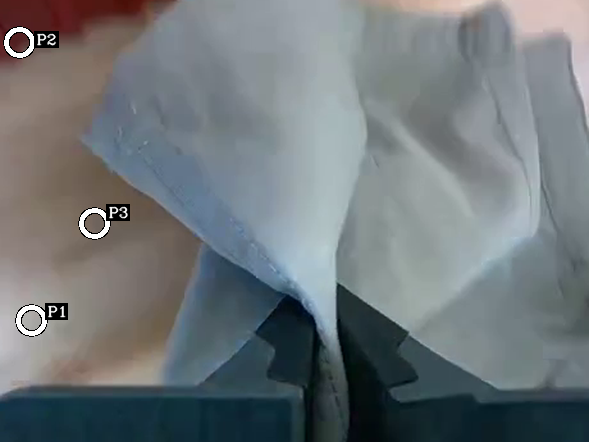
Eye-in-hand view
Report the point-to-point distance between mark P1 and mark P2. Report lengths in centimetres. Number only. 13.1
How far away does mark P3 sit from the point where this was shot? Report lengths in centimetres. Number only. 19.1
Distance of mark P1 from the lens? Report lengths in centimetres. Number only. 17.8
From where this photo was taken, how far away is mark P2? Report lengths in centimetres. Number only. 19.2
